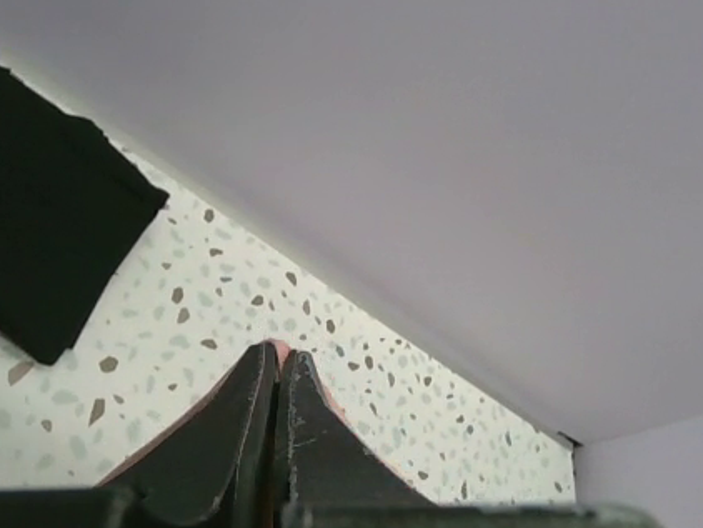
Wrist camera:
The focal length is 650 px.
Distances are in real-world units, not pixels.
point x=455, y=207 to point x=405, y=255 straight line: 103 mm
estimated depth of point x=245, y=202: 778 mm
distance camera to point x=334, y=330: 813 mm
Distance (point x=334, y=330, point x=452, y=219): 200 mm
